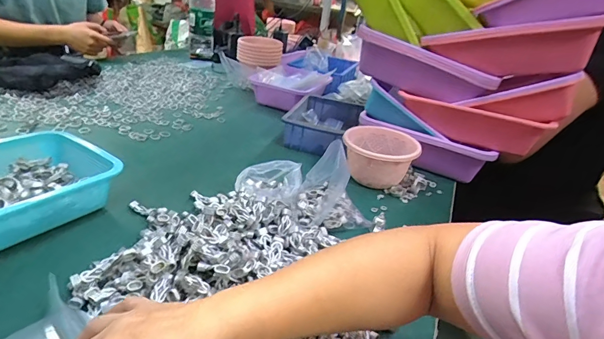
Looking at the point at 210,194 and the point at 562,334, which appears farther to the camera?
the point at 210,194

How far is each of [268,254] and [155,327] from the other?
191 millimetres

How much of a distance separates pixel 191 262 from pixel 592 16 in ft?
2.085

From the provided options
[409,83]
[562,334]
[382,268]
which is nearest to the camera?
[562,334]

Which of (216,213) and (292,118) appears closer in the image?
(216,213)

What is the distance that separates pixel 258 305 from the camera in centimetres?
27.3

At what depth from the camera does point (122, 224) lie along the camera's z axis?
54.0cm

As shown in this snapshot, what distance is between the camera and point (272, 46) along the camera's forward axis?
4.115 ft

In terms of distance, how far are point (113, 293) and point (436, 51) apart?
62.9cm

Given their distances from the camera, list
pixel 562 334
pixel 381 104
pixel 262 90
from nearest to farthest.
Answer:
pixel 562 334
pixel 381 104
pixel 262 90

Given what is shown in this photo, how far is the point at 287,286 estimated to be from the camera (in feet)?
0.936

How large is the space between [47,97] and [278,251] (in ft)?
2.664

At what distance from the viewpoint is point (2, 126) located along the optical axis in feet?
2.421

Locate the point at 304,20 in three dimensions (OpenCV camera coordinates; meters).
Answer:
(0.021, -1.135, 2.768)

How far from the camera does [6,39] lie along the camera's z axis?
3.816ft

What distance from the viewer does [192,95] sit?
3.595 feet

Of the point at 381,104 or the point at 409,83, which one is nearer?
the point at 409,83

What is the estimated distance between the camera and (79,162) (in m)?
0.580

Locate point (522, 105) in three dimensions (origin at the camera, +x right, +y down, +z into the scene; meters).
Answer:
(0.387, -0.113, 0.637)

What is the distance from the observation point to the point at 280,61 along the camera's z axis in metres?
1.299

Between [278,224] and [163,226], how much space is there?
0.170 meters

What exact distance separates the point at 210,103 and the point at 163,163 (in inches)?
15.00

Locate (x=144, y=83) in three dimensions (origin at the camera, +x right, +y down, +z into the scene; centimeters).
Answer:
(-48.3, -26.6, 111.5)
